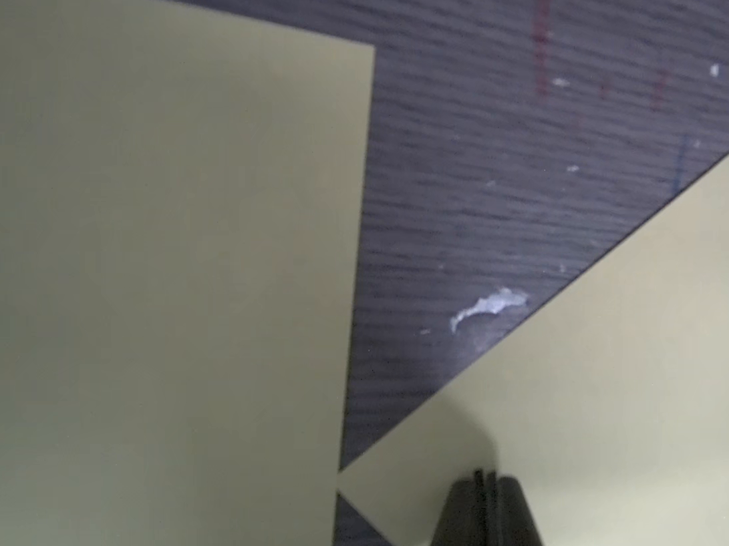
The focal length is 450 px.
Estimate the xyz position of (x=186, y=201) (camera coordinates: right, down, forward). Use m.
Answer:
(-0.025, -0.010, 0.075)

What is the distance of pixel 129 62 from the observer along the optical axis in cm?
7.0

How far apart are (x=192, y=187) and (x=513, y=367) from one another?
6.4 cm

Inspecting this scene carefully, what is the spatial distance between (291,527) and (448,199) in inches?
2.54

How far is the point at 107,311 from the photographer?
0.079 metres

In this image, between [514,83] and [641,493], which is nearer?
[514,83]

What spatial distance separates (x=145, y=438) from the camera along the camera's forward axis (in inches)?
3.32

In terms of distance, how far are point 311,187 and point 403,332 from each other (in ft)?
0.095

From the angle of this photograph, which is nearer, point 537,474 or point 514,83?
point 514,83

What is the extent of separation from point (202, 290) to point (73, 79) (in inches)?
1.23

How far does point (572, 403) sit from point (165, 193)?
0.274ft

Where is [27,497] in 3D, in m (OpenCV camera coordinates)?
(-0.050, 0.033, 0.085)

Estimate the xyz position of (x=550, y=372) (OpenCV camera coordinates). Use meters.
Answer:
(0.039, 0.020, 0.088)

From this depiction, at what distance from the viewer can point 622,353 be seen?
0.088 metres

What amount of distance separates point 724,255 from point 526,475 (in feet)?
0.207

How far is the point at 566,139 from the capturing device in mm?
76

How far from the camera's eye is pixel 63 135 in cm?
7.2

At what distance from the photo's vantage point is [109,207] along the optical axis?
7.5 cm

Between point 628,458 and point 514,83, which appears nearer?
point 514,83

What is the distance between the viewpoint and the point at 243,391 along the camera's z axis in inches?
3.29

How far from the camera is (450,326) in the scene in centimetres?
8.4
